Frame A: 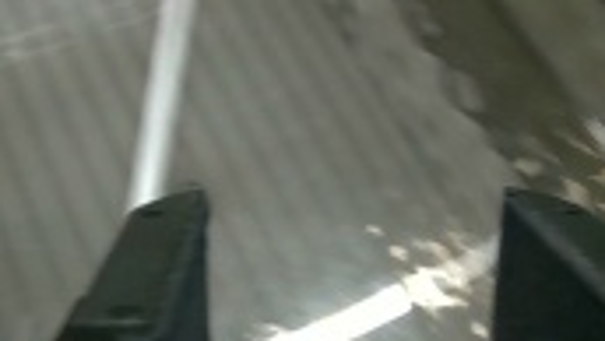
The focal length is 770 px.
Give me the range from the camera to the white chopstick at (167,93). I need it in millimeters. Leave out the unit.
251
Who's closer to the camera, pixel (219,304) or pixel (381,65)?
pixel (219,304)
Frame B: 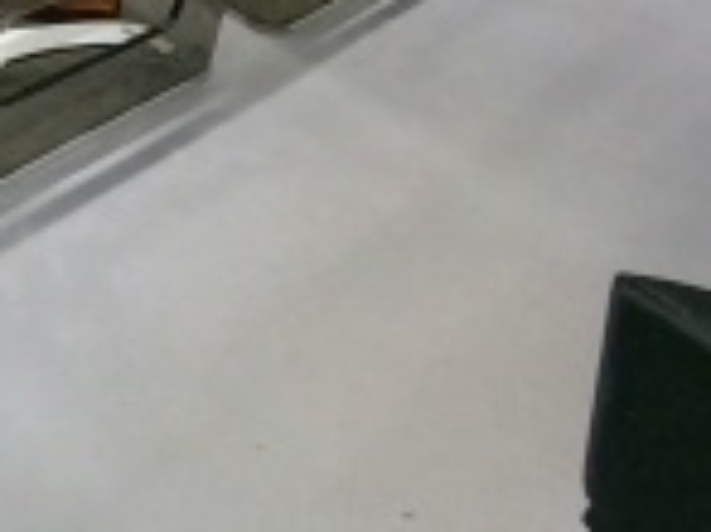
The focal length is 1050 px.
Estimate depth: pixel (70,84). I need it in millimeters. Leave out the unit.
310
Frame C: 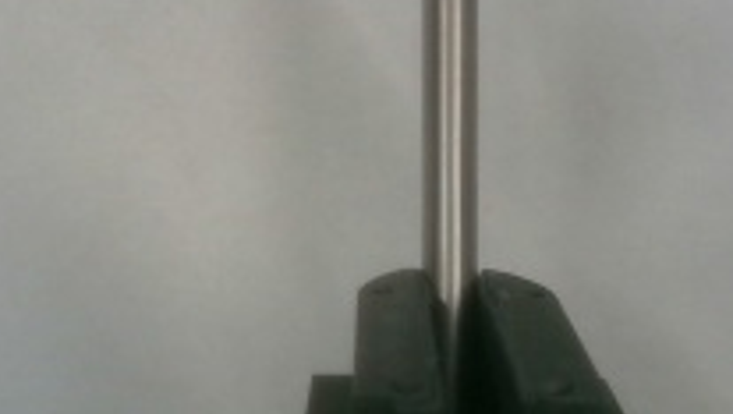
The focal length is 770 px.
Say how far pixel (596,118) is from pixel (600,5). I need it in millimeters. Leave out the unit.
25
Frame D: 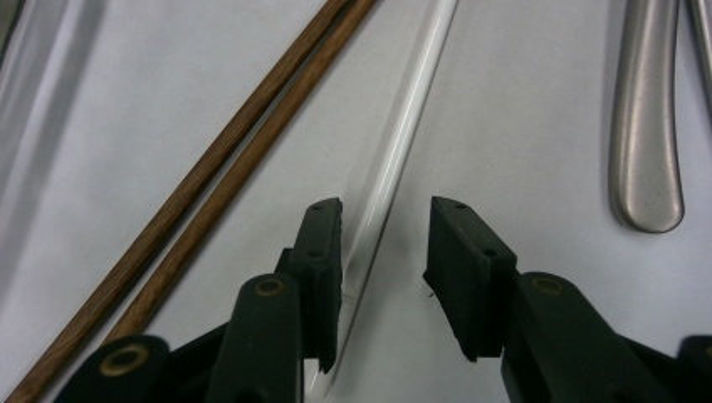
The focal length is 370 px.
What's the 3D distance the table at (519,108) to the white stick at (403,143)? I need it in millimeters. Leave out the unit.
41
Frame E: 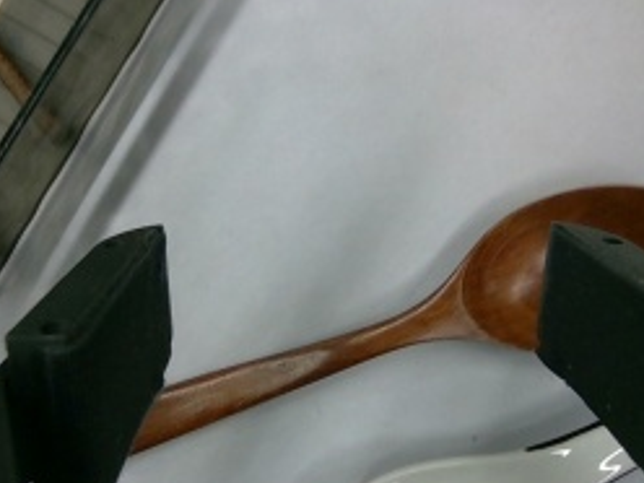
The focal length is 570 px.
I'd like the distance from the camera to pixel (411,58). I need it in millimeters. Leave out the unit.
172
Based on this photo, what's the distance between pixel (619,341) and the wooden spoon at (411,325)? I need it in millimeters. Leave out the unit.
84
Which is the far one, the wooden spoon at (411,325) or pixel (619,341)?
wooden spoon at (411,325)
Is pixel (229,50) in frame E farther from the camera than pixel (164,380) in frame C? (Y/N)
Y
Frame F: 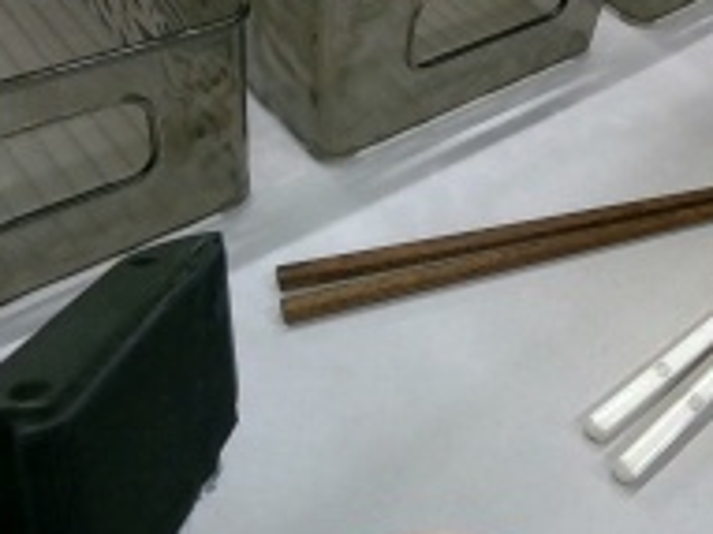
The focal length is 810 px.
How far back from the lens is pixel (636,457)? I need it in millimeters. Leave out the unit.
231
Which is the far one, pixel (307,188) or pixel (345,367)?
pixel (307,188)
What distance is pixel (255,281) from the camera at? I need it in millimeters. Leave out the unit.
268
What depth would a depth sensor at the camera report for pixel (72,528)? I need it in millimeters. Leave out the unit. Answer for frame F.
69
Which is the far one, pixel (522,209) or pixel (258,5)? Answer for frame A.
pixel (258,5)
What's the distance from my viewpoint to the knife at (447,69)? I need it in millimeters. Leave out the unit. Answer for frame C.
88
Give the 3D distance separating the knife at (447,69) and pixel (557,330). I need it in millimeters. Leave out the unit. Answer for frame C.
32
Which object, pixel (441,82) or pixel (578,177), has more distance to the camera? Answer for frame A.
pixel (441,82)
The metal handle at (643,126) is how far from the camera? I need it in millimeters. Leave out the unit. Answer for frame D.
115
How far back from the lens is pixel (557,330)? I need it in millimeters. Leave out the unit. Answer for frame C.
84
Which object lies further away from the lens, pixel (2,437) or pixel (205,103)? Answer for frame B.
pixel (205,103)
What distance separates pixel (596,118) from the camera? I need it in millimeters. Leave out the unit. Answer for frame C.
161
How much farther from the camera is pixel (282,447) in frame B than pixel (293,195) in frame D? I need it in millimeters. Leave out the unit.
153
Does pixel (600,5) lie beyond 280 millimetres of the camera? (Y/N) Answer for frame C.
N
